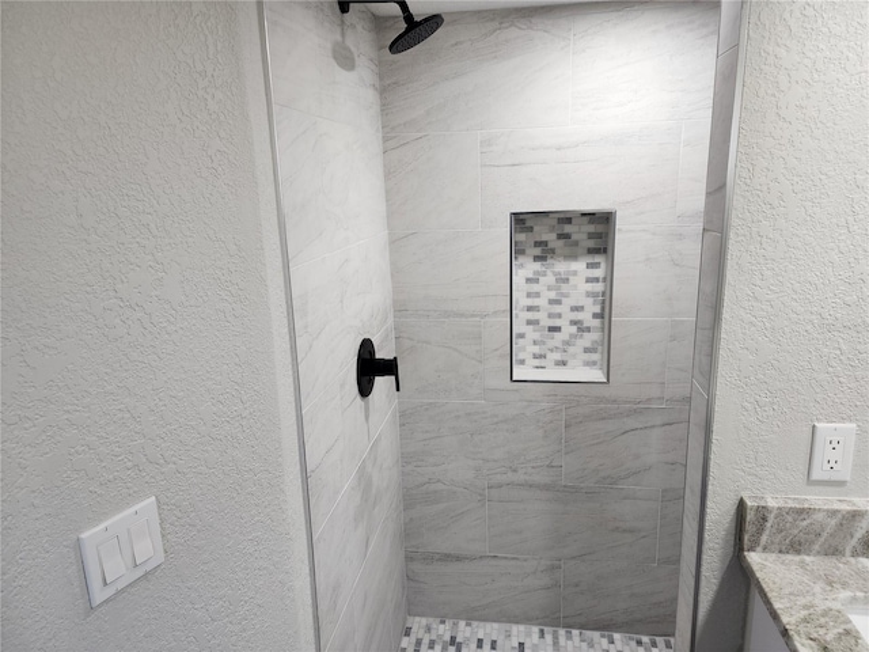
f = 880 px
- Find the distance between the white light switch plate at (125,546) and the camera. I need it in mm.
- ~1333 mm
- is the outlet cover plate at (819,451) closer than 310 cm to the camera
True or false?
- True
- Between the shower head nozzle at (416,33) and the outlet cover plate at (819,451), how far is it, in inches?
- ~49 in
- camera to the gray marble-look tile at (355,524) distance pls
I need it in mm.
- ~2184 mm
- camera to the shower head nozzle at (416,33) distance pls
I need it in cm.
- ~204 cm
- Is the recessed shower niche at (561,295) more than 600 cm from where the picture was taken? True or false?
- False
